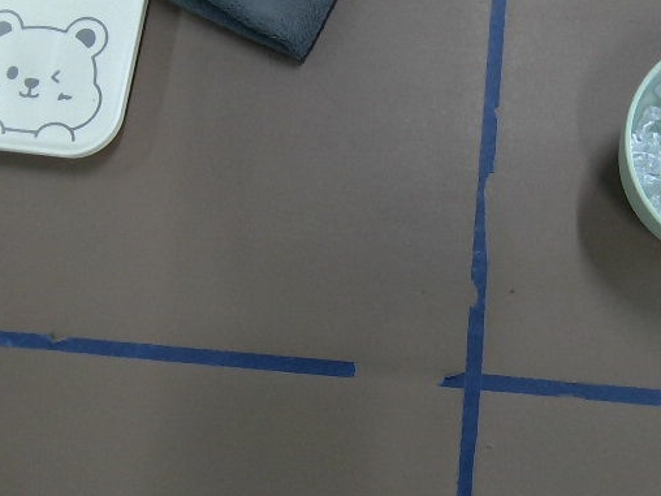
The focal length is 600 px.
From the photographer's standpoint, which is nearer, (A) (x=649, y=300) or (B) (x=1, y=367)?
(A) (x=649, y=300)

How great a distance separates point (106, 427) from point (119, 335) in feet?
0.188

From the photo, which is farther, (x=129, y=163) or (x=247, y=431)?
(x=129, y=163)

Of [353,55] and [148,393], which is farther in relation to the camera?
[353,55]

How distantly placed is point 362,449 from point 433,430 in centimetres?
4.5

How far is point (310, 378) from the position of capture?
370 millimetres

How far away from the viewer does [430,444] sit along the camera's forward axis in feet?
1.166

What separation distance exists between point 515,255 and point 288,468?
0.628 ft

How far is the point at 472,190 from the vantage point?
0.383 m

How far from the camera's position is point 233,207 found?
397mm

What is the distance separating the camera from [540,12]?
0.403 m

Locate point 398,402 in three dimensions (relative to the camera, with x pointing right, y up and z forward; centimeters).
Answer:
(4.2, -9.4, 36.2)

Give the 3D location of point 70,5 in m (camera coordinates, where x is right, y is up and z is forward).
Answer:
(-0.181, 0.169, 0.436)

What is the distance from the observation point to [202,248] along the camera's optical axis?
393 mm

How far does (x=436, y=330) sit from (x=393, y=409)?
0.055 m

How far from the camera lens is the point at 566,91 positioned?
15.36 inches

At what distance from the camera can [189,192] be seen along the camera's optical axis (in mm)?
402

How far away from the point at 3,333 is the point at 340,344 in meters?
0.217

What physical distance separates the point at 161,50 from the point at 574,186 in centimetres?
29.1

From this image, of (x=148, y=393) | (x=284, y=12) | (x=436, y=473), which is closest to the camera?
(x=436, y=473)

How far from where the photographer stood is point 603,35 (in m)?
0.395

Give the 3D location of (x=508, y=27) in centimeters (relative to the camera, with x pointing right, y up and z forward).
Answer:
(11.9, 14.7, 40.3)

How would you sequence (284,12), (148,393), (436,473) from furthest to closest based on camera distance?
(284,12) → (148,393) → (436,473)
